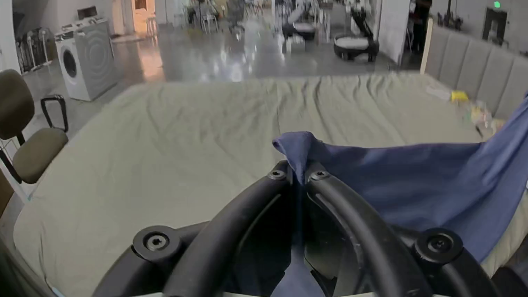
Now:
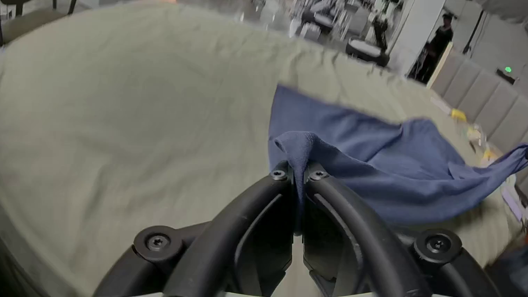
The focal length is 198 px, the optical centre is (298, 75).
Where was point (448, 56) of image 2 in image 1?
[432, 31]
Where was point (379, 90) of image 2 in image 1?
[368, 109]
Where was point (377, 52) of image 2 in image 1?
[365, 43]
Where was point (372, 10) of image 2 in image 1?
[346, 3]
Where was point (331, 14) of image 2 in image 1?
[310, 15]
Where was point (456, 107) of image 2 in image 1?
[455, 88]
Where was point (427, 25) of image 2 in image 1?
out of view
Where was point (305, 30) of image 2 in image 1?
[289, 44]
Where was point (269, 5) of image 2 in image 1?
[250, 28]
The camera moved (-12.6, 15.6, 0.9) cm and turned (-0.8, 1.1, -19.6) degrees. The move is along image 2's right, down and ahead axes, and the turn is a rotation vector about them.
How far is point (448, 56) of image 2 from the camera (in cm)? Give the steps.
Same point in image 1: (432, 31)
Lens distortion: too large to triangulate
Depth by eye ≈ 115.9 cm
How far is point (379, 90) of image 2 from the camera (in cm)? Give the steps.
Same point in image 1: (368, 109)
Lens distortion: too large to triangulate
Depth by eye ≈ 79.5 cm
